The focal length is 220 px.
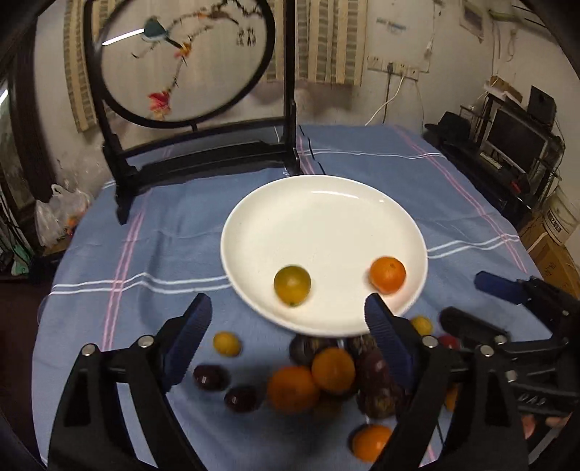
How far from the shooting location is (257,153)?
39.2 centimetres

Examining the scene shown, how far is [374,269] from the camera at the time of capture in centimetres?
22.3

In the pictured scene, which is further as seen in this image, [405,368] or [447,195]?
[447,195]

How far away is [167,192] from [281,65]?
2.499 feet

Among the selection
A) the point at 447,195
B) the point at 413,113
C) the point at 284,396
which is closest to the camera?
the point at 284,396

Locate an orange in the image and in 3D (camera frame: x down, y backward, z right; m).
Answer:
(387, 274), at (0.038, -0.215, 0.105)

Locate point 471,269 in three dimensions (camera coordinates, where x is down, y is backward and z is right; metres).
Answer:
(0.048, -0.249, 0.279)

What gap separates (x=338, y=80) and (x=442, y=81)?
0.746 metres

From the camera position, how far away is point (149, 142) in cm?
32.1

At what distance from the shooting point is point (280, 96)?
90.0cm

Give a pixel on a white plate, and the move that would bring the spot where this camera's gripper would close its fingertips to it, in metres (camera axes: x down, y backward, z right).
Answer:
[326, 202], offset (-0.088, -0.206, 0.060)

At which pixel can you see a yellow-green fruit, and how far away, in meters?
(291, 284), 0.208 meters

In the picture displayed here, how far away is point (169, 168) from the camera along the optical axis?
36.3cm

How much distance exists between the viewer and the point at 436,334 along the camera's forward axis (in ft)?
0.638

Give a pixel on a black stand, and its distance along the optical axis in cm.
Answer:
(181, 61), 23.4 cm

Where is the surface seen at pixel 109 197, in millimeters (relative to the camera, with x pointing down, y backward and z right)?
(-88, -371, -392)

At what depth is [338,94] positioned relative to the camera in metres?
0.917

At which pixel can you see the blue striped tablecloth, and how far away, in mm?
(435, 180), 410 mm

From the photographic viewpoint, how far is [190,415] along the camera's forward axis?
0.474ft

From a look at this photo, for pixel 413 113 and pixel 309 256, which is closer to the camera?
pixel 309 256

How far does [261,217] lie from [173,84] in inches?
10.38

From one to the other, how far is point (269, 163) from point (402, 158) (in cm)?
33.0
